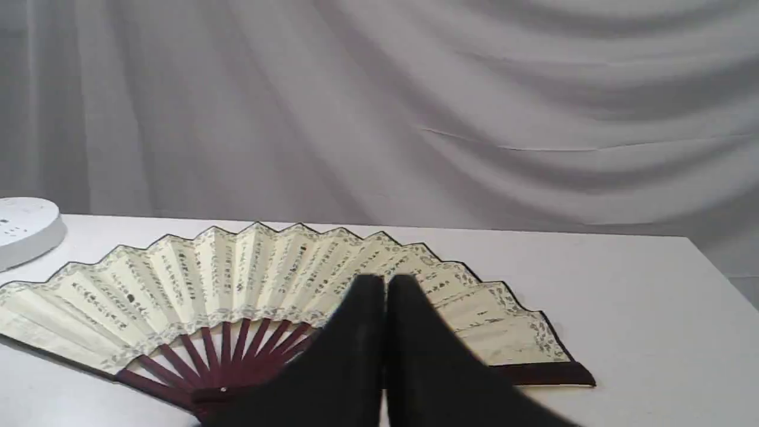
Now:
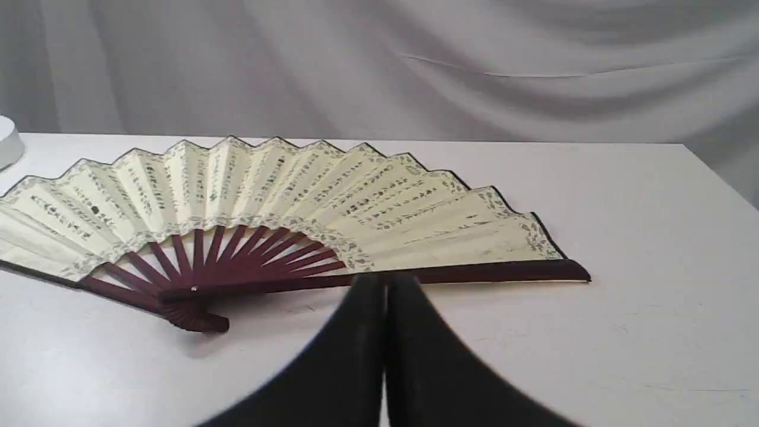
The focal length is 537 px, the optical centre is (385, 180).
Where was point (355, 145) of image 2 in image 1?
[373, 233]
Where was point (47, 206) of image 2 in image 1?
[87, 294]
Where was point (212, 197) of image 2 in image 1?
[239, 287]
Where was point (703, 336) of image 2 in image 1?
out of view
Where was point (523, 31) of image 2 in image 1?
[534, 108]
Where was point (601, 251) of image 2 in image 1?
[606, 353]
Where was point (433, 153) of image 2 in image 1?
[447, 243]
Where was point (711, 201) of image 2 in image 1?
[713, 300]
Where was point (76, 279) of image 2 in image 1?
[114, 372]
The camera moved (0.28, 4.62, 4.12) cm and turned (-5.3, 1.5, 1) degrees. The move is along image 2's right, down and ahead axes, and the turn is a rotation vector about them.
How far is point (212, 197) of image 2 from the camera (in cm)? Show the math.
Match in image 1: (239, 287)
Lens distortion: small
With the camera's turn undone = (239, 287) rotated by (5.3, -1.5, -1) degrees = (227, 239)
Parallax in y = 239 − 197 = 42 px
Pixels from centre = 239 − 180 = 59 px
Depth = (focal length × move down − pixels from centre × move ahead) ÷ parallax = (537 × 4.62 − 59 × 4.12) ÷ 42 = (2480.94 − 243.08) ÷ 42 = 2237.86 ÷ 42 = 53.3 cm
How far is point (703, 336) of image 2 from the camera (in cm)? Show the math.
Match in image 1: out of view, so can't triangulate
Estimated depth ≈ 38.5 cm
